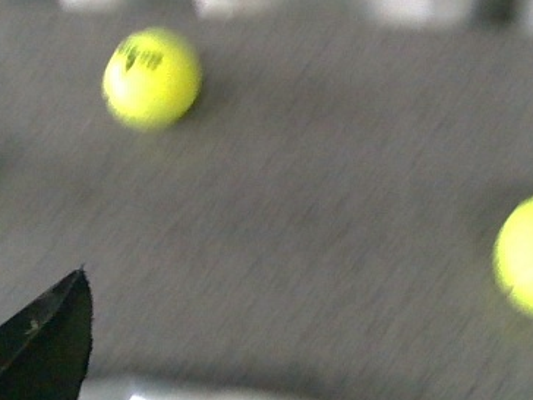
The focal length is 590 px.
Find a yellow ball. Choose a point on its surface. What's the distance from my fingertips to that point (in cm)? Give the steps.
Where the fingertips would meet: pixel (317, 290), depth ≈ 10.0 cm
Yellow ball: pixel (151, 79), depth ≈ 42.0 cm
Ahead = object depth − fingertip depth = 42.0 − 10.0 = 32.0 cm
Right of the fingertips ≈ -9.4 cm
Down from the fingertips ≈ -8.0 cm
Total distance = √(ahead² + right² + down²) = √(32.0² + (-9.4)² + (-8.0)²) = 34.3 cm
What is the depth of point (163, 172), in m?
0.443
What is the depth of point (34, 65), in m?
0.540
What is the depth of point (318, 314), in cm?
35.9
